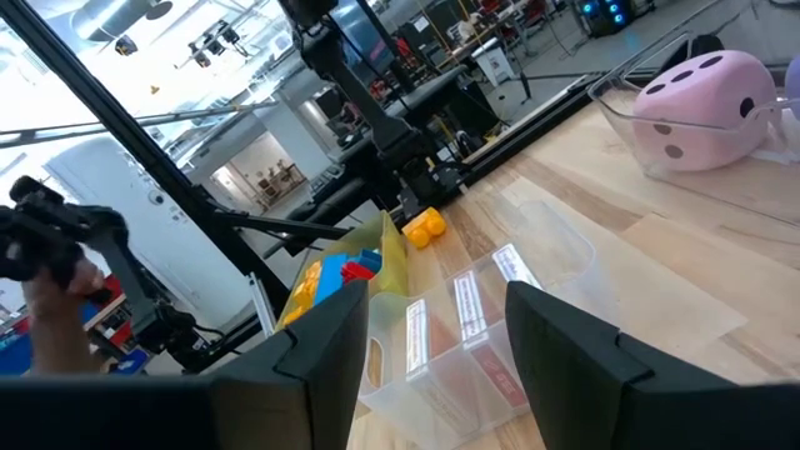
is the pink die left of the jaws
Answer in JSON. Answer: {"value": false}
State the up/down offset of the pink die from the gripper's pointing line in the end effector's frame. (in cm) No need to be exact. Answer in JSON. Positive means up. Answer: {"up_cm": 4}
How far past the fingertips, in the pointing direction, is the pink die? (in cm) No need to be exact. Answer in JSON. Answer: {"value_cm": 26}
